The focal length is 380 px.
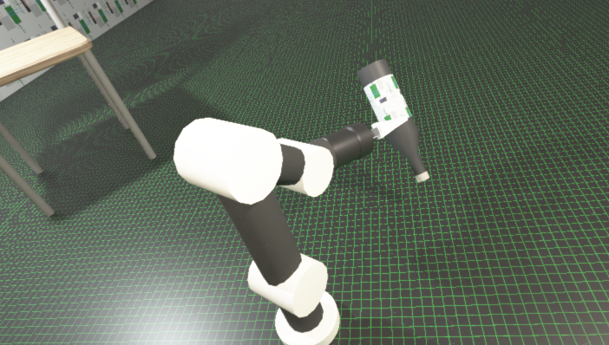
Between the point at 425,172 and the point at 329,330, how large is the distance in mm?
417

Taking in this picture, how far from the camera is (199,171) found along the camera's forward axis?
0.482 m

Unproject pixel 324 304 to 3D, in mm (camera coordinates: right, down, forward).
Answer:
(42, 267, 767)

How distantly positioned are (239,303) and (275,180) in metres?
0.461

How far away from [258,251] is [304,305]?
0.476 ft

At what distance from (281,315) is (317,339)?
97 millimetres

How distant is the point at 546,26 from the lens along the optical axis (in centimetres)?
151.7

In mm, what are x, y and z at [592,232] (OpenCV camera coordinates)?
(605, 127, 764)

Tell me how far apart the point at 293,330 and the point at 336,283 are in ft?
0.483

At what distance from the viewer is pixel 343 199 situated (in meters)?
1.037

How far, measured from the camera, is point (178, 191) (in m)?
1.274

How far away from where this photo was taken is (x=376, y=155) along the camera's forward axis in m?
1.149

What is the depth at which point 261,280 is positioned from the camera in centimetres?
66.1

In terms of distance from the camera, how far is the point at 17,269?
3.850 feet

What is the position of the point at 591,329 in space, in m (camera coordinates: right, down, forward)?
(0.494, 0.272, 0.629)

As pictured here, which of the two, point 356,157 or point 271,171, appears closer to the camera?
point 271,171

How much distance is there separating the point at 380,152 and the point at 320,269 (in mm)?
582

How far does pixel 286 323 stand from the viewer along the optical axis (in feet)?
2.486

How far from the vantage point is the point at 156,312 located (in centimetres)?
91.1
